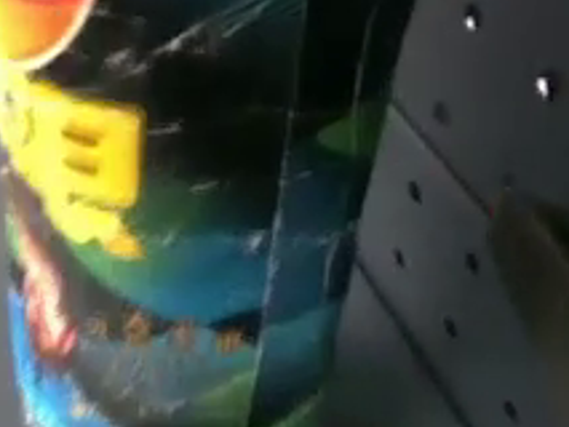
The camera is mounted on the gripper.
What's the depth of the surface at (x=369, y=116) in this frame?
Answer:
Approximately 11.9 centimetres.
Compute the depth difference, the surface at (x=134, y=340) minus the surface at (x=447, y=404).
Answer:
Estimated -11.2 centimetres.
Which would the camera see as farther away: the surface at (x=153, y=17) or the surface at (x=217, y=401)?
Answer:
It would be the surface at (x=217, y=401).
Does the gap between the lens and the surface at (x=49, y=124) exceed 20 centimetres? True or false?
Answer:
false
